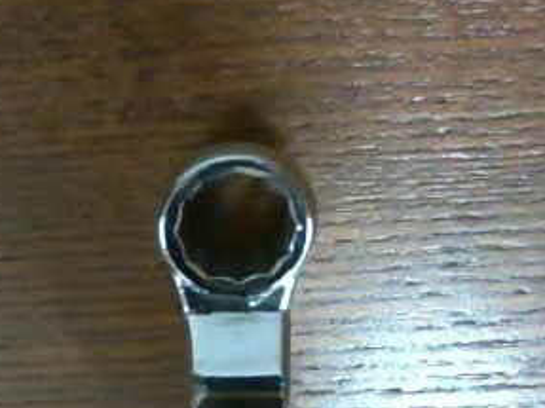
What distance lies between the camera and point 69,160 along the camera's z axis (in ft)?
0.25

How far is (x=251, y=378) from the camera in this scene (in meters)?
0.08

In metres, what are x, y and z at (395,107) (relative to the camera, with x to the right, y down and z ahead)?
(0.015, -0.012, 0.079)

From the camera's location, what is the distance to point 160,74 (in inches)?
2.95

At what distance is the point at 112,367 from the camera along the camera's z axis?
87 mm

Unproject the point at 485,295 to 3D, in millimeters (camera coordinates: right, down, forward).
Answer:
(30, 13, 89)

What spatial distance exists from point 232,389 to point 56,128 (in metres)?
0.04

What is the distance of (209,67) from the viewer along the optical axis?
0.07 meters

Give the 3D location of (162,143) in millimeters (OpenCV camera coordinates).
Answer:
(-14, -8, 78)

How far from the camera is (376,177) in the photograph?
82 millimetres

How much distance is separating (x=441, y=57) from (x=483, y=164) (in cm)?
1.5

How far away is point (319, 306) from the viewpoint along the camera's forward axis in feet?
0.28

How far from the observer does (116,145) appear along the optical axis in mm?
77

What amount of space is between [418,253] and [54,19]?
2.18 inches

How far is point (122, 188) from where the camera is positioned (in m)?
0.08

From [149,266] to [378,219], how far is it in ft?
0.10

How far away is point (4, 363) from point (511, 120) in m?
0.08
